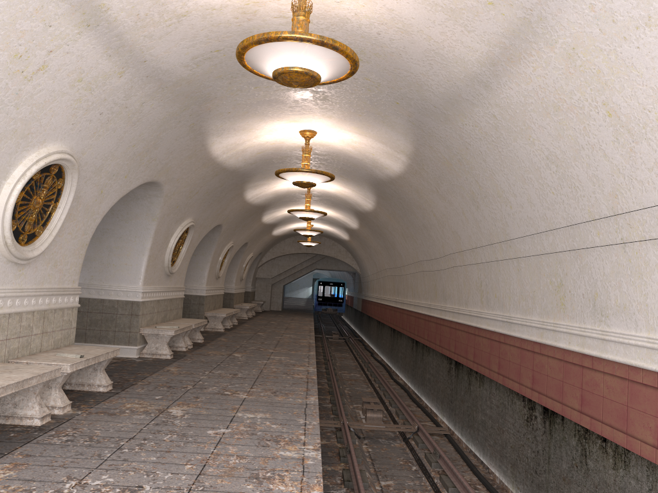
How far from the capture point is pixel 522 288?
7014 mm

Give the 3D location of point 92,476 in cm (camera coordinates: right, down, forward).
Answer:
(-166, 162, 400)

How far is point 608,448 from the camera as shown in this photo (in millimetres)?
5077

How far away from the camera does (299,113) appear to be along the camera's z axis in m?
8.53

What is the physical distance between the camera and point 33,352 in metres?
6.17

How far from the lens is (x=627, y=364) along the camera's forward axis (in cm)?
463

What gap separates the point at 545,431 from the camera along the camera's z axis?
6.40 meters

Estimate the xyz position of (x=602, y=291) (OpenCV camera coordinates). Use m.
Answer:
(2.44, 0.40, 5.09)

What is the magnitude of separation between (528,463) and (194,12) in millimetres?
6160

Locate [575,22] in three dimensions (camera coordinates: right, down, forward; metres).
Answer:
(1.67, -1.51, 3.85)

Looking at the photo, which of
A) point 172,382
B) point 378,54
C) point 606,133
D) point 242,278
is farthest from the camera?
point 242,278

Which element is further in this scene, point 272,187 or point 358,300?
point 358,300

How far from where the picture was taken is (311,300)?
56.2 m

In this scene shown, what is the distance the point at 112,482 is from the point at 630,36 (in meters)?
4.48

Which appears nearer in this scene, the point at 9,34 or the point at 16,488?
the point at 16,488

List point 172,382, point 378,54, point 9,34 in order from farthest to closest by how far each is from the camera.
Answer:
point 172,382, point 378,54, point 9,34

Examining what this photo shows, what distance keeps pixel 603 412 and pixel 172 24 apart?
17.0ft

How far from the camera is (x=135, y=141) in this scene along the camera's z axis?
6.96 metres

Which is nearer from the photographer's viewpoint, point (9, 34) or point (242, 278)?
point (9, 34)

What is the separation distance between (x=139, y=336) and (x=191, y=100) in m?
4.82

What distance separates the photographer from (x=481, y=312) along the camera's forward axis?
8.67m

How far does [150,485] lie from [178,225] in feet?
25.2

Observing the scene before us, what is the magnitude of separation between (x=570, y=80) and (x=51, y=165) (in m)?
5.04
